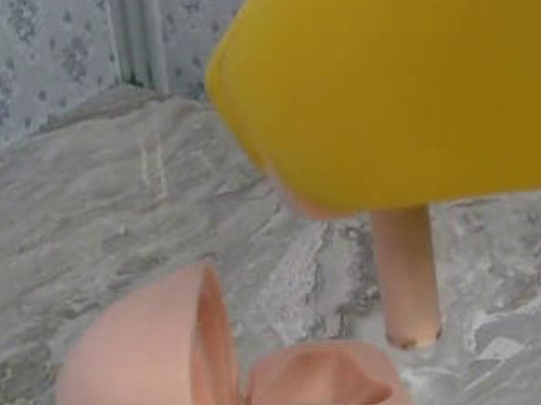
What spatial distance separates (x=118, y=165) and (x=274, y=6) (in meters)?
0.66

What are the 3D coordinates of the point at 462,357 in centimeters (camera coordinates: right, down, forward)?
(13.0, 10.5, 46.7)

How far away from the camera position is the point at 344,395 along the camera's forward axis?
0.09 meters

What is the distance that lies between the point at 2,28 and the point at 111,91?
0.14m

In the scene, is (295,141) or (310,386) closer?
(295,141)

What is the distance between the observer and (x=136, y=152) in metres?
0.71

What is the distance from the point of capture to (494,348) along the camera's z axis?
0.47 metres

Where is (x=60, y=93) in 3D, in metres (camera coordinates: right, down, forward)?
(-0.225, -0.117, 0.808)

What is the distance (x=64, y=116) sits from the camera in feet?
2.55

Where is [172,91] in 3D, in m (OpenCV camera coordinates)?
(-0.118, -0.135, 0.909)

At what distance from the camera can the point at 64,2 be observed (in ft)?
2.57

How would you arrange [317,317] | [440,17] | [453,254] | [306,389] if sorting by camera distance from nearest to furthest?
[440,17], [306,389], [317,317], [453,254]

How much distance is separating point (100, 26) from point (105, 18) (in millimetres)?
13

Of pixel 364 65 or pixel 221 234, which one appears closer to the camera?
pixel 364 65

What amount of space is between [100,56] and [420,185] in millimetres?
838

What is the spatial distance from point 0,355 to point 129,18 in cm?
48.3

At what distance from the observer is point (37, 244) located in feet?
1.93

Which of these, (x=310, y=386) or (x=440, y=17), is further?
(x=310, y=386)

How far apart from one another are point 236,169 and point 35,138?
21.1 centimetres

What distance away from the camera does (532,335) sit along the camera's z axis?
1.581ft

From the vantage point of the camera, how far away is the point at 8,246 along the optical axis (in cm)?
58.6

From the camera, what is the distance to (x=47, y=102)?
79.4cm

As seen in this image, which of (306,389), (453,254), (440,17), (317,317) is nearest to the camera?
(440,17)
